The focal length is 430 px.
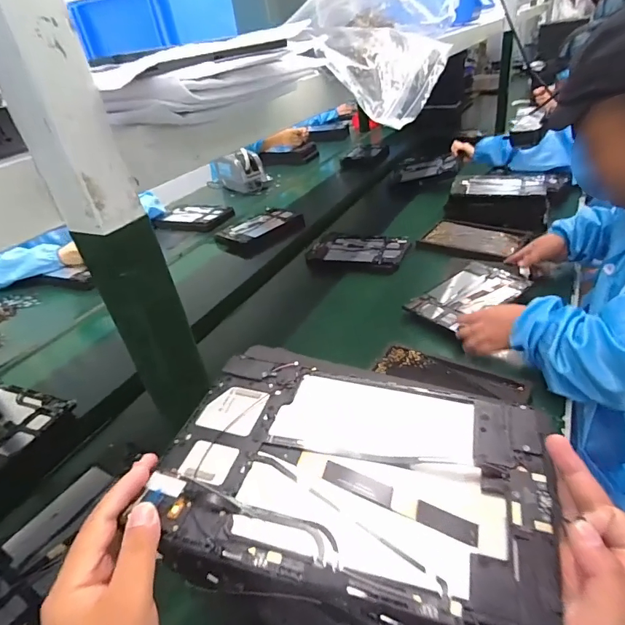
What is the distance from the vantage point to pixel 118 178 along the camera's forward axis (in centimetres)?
31.6

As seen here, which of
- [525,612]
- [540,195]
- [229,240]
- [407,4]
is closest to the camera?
[525,612]

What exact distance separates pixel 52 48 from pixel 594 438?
32.30 inches

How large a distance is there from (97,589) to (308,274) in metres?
0.856

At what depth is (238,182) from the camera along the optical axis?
1610mm

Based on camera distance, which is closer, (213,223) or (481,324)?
(481,324)

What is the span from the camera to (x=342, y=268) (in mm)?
1033

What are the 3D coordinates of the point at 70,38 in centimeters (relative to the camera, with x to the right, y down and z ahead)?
(-14.9, -17.0, 27.4)

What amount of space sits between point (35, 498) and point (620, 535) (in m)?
0.745

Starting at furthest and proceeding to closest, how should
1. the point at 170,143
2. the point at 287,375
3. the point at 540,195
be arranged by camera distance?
1. the point at 540,195
2. the point at 170,143
3. the point at 287,375

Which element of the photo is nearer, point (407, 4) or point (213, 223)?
point (407, 4)

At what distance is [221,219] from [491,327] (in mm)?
991

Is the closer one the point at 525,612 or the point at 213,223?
the point at 525,612

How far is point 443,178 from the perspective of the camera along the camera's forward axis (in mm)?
1343

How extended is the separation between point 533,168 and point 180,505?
1.326 meters

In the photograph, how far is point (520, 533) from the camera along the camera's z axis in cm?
22.9

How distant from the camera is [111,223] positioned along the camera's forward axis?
0.319m

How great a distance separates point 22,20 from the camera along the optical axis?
251mm

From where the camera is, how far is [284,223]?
131.7 cm

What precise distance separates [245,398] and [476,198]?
1001mm

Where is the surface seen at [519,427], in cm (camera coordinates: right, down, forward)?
(14.2, 7.8, 28.2)

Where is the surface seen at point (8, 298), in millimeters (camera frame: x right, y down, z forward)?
(-794, -39, 1176)

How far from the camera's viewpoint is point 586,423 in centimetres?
67.1
